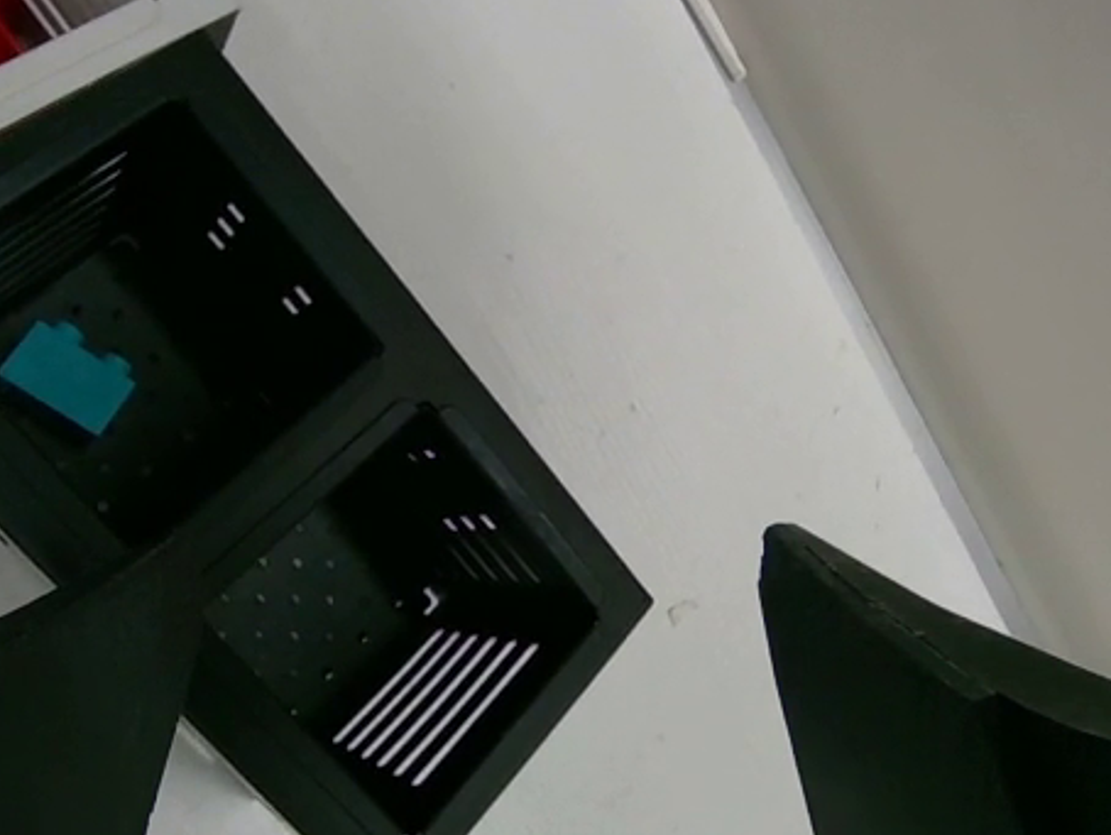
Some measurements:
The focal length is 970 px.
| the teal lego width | 2.0 centimetres |
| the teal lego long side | 3.2 centimetres |
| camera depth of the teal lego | 27.0 centimetres |
